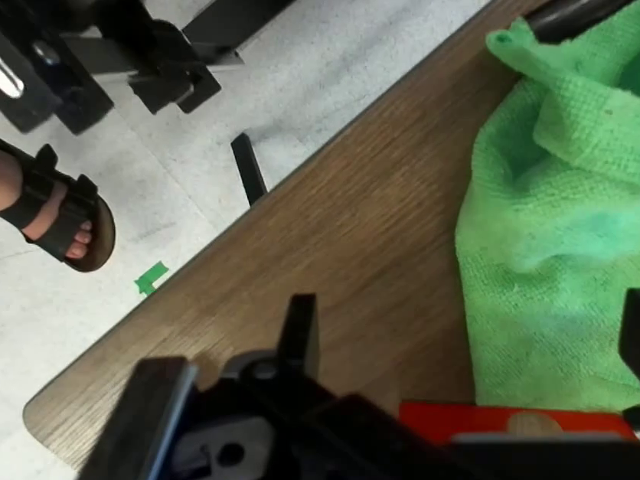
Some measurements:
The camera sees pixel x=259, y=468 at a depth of 11.6cm.
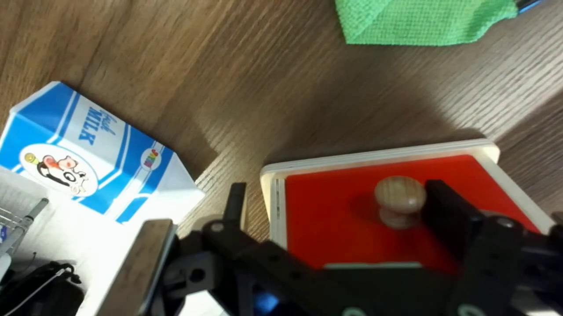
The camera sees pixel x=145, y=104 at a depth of 19.7cm.
